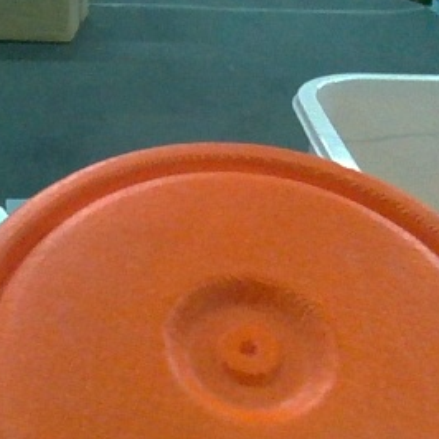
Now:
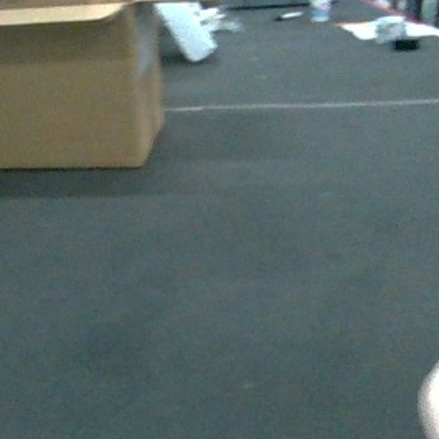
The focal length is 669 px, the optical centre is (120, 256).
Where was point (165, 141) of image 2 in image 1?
[89, 26]
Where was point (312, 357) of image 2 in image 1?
hidden
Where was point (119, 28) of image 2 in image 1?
out of view
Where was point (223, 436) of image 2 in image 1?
hidden
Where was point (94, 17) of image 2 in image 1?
out of view
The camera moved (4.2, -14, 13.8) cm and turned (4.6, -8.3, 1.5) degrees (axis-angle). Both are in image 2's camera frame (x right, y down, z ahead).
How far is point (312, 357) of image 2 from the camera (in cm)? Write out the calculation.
Same point in image 1: hidden, so can't triangulate
Estimated depth ≈ 57.4 cm
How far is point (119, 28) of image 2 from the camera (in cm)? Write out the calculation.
Same point in image 1: out of view, so can't triangulate
Estimated depth ≈ 96.4 cm
